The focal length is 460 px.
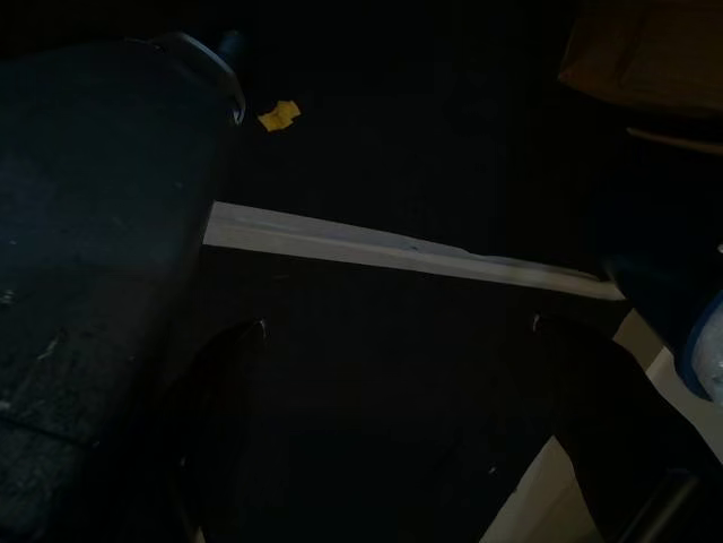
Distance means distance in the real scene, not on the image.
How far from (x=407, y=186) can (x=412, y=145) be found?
4.7cm

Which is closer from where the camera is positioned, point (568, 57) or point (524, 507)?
point (568, 57)

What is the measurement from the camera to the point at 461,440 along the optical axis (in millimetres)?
698

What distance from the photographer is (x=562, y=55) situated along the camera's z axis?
0.524m

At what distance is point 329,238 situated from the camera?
0.559 m

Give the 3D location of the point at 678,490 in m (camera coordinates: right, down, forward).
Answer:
(0.044, 0.031, 0.064)

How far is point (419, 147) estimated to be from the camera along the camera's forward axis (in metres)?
0.537

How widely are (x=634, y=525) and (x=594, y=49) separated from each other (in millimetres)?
584

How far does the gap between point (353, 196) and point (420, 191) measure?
0.268 ft

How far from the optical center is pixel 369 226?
56.0cm

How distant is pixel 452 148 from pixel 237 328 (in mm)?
491

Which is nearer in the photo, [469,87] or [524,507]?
[469,87]

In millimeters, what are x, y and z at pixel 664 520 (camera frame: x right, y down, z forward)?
(43, 36, 64)

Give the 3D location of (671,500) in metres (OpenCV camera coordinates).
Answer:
(0.043, 0.033, 0.064)

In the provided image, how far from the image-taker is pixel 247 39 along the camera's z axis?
483mm

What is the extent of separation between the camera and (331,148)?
20.76 inches

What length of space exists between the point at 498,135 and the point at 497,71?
2.76 inches

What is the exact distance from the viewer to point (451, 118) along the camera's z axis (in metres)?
0.530

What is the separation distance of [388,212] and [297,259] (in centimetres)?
12.5

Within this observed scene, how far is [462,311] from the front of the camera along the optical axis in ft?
2.007
